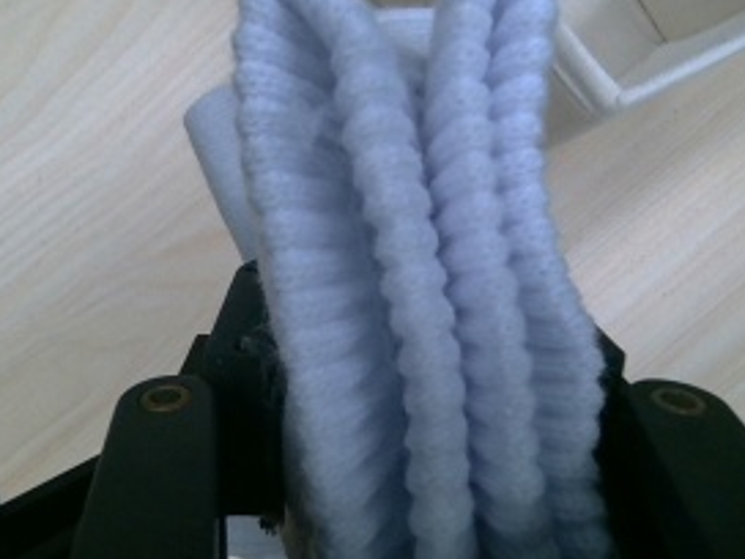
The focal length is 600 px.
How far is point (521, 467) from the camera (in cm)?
7.1
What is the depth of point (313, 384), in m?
0.071
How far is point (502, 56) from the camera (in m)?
0.075
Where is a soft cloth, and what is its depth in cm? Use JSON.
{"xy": [434, 327], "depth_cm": 7.1}
